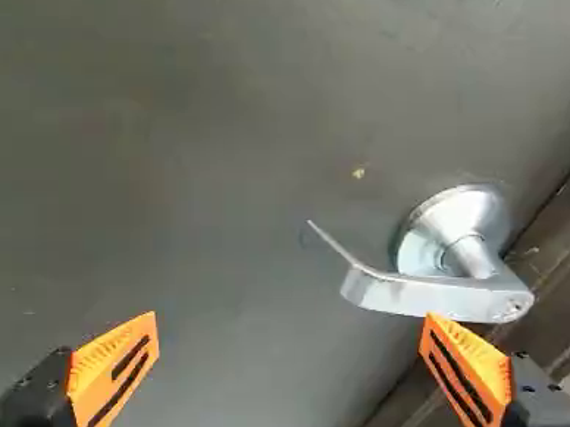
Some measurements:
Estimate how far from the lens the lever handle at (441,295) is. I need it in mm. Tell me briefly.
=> It's roughly 185 mm from the lens.
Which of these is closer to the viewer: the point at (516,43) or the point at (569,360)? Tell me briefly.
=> The point at (516,43) is closest.
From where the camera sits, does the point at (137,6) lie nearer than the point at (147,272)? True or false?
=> true
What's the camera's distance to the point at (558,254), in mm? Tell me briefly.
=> The depth is 242 mm.
